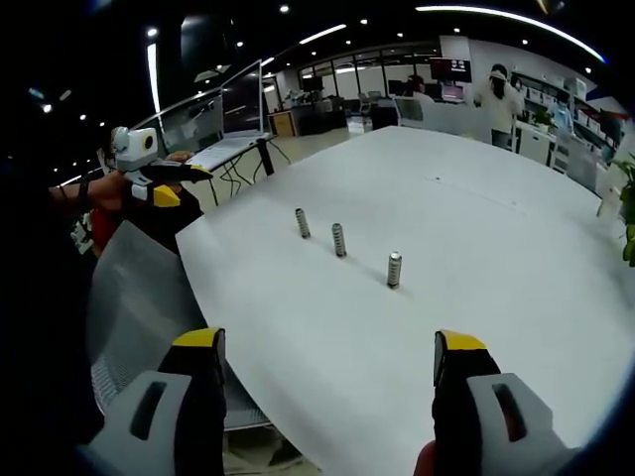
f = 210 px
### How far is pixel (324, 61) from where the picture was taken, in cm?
432.1 cm

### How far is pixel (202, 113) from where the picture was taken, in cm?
437.7 cm

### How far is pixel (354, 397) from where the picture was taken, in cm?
17.1 cm

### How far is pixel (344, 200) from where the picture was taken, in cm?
46.1 cm

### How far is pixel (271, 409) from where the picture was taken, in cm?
17.0 cm

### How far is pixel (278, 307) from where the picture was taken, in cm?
27.7 cm

